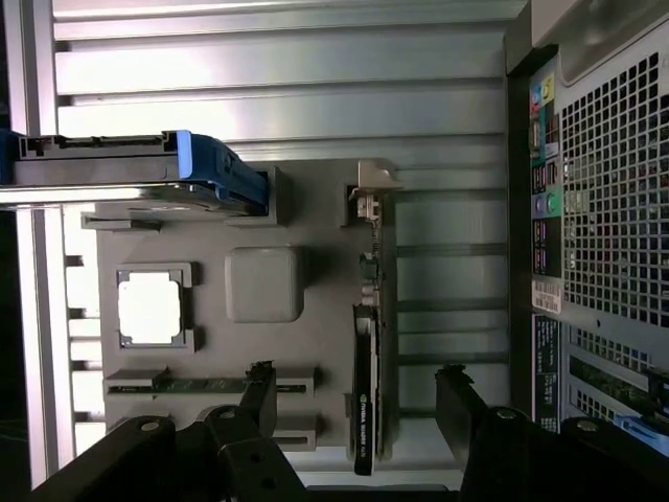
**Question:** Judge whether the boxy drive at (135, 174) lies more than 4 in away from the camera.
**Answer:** yes

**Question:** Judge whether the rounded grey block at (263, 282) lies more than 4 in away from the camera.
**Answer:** yes

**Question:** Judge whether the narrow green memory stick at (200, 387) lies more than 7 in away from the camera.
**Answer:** yes

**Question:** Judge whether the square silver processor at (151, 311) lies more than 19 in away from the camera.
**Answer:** no

